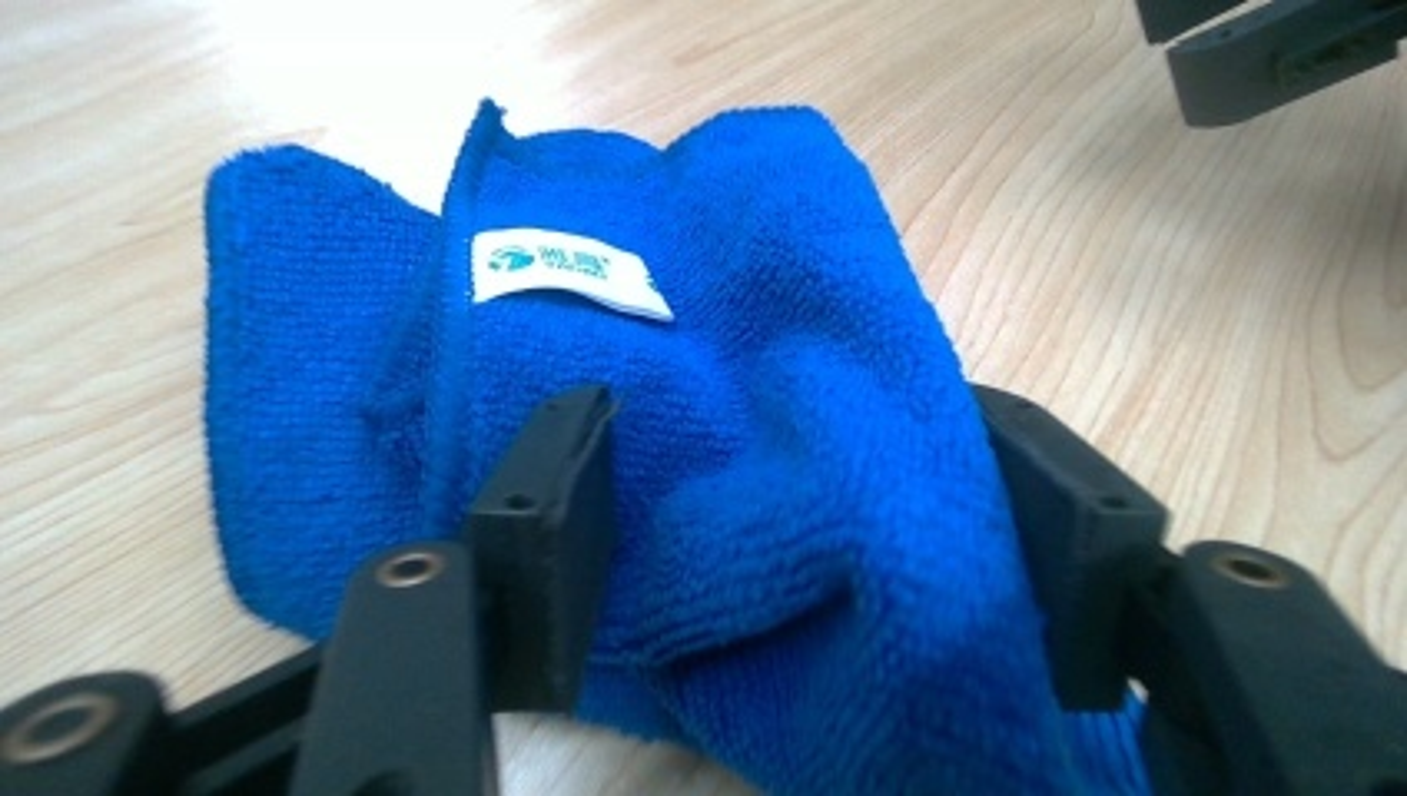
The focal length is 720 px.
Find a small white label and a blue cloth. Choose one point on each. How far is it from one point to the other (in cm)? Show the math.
Small white label: pixel (525, 257), depth ≈ 11.9 cm
Blue cloth: pixel (817, 645), depth ≈ 8.1 cm
Offset in the image plane ≈ 6.6 cm
Depth offset = 11.9 - 8.1 = 3.8 cm
Total distance = sqrt(offset in the image plane^2 + depth offset^2) = sqrt(6.6^2 + 3.8^2) = 7.6 cm
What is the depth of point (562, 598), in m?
0.073
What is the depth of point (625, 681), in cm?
9.9
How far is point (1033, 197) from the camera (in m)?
0.222
